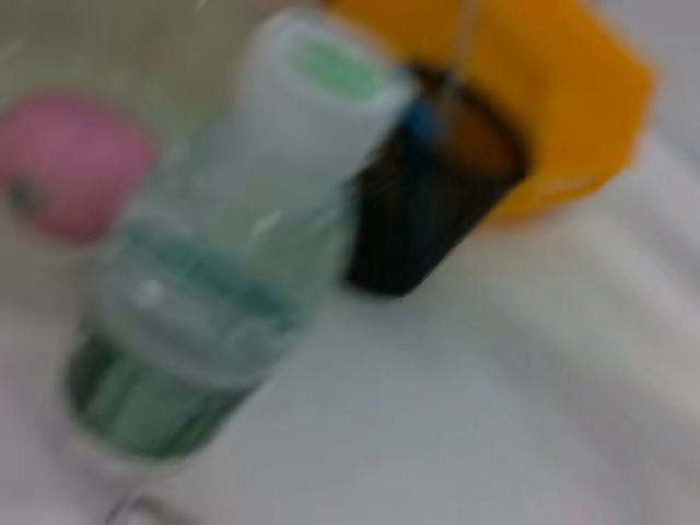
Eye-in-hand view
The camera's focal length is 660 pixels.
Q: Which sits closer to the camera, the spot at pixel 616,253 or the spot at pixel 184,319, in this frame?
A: spot at pixel 184,319
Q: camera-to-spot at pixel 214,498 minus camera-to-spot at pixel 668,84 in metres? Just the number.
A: -0.498
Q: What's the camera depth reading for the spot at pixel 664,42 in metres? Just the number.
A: 0.750
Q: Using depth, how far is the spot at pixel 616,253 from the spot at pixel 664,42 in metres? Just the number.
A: 0.314
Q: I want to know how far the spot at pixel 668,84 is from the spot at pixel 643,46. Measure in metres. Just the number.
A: 0.052
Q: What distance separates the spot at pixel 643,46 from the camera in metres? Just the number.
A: 0.764
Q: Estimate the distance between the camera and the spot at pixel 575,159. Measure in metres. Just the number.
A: 0.498
